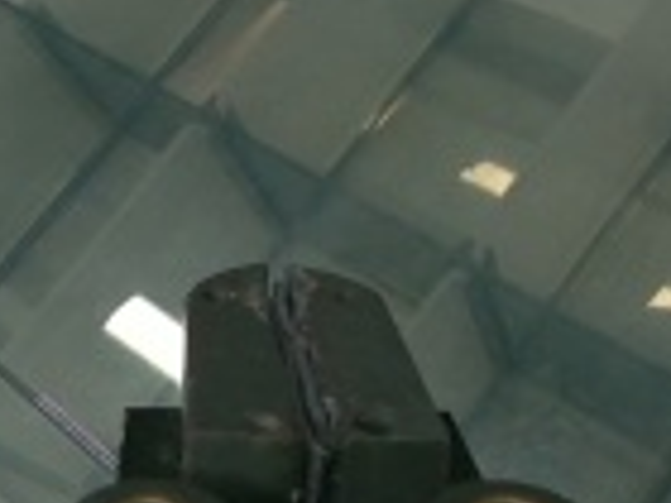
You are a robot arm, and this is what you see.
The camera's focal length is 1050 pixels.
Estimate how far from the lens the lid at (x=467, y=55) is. 20.5 centimeters
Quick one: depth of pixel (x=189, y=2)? 21.6 centimeters
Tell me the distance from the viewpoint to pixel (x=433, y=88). 20.3 centimeters
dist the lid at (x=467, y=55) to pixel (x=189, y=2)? 5.8 centimeters
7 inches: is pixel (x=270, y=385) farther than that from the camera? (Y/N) N
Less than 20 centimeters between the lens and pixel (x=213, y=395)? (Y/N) Y
